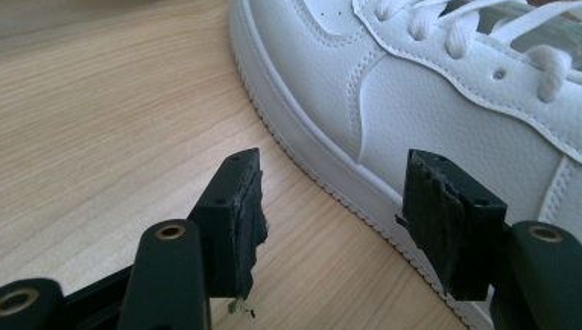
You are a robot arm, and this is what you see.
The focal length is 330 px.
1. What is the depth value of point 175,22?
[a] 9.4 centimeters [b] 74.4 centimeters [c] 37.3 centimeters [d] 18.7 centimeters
d
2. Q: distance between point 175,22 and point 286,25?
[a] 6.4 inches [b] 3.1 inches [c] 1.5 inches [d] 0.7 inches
b
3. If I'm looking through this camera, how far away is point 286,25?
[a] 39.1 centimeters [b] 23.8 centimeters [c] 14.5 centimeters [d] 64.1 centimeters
c
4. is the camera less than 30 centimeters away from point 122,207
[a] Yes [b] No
a
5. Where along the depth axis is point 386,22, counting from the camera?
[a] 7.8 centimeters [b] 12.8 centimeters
b
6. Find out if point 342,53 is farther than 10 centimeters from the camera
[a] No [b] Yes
b
